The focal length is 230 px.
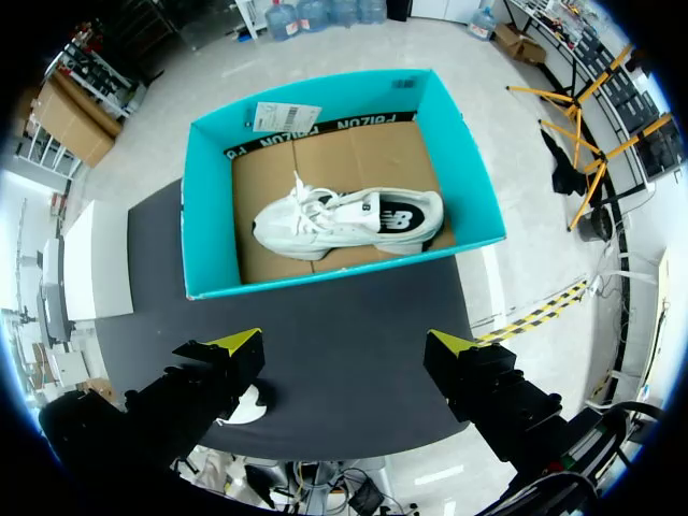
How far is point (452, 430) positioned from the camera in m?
0.333

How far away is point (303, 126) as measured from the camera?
1.211 ft

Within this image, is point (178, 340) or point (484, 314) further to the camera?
point (484, 314)

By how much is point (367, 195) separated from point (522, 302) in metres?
1.374

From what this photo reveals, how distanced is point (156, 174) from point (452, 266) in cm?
187.2

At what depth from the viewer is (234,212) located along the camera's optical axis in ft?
1.315

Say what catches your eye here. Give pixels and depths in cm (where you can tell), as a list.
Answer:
- boxed shoe (349, 220): 28.4 cm
- white block (97, 263)
- box (204, 226): 29.8 cm

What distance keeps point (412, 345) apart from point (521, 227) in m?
1.287

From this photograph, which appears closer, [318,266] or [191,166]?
[191,166]

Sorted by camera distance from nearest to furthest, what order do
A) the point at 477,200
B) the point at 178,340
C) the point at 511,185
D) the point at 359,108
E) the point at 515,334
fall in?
the point at 477,200 < the point at 359,108 < the point at 178,340 < the point at 515,334 < the point at 511,185

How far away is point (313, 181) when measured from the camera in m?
0.398

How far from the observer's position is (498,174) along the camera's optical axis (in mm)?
1152

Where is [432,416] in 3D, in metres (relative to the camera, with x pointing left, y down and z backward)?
(-0.175, 0.325, -0.341)

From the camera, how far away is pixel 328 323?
0.376 metres

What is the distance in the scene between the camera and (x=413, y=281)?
0.374m

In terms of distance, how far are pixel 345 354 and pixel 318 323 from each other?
0.238 ft

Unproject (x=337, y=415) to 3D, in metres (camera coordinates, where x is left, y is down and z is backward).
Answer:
(0.014, 0.311, -0.355)

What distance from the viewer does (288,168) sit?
1.324 ft
